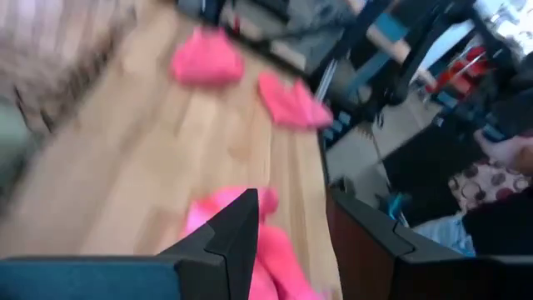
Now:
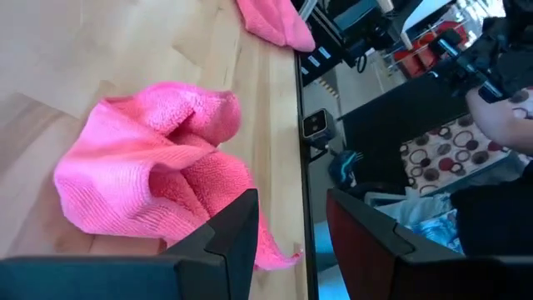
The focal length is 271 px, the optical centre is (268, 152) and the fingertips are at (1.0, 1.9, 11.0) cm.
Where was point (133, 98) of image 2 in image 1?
[209, 198]
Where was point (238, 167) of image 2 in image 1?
[280, 237]
